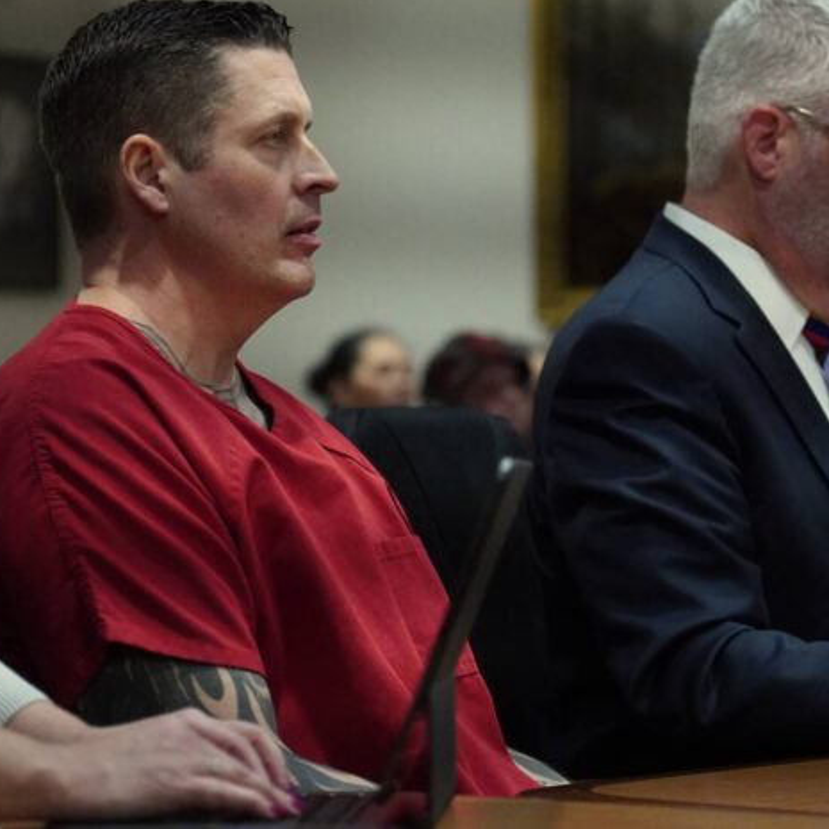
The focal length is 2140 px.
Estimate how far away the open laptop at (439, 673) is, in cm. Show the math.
Edges: (530, 462), (318, 828)
True size ≈ 32.5 cm
Apparent size = √((530 - 318)² + (828 - 462)²) = 423 px
Depth = focal length × true size / apparent size = 2140 × 32.5 / 423 = 164.4 cm
